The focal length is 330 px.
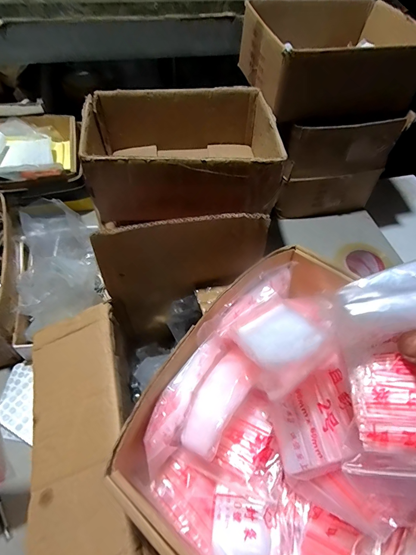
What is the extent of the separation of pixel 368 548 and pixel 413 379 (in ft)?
0.45

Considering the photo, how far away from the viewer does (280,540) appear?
0.27 m

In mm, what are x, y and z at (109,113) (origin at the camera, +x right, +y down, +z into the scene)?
(-188, -312, 611)

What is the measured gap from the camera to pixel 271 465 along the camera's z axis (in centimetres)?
28.6

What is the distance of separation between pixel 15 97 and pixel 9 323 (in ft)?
1.82

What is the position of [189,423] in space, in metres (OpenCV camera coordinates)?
(-0.017, 0.136, 0.314)

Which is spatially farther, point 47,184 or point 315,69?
point 47,184

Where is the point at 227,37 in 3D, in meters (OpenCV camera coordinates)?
(0.043, -0.532, 0.701)

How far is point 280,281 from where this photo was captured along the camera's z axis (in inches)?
15.12

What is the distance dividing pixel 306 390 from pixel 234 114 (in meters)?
0.57

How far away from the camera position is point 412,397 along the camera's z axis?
7.51 inches

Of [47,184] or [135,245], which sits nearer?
[135,245]

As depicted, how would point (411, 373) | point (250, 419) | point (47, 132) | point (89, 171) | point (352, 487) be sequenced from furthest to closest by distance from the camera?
point (47, 132) > point (89, 171) > point (250, 419) > point (352, 487) > point (411, 373)

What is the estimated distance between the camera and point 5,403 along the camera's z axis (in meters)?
0.51

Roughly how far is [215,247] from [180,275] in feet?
0.22

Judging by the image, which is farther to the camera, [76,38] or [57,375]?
[76,38]

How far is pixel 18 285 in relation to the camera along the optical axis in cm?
57.1

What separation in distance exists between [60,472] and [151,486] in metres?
0.11

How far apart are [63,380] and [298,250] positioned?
12.47 inches

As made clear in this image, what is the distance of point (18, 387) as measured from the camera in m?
0.54

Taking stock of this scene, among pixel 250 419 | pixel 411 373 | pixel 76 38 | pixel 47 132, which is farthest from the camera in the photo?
pixel 47 132

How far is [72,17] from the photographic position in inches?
24.12

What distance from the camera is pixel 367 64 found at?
0.54 meters
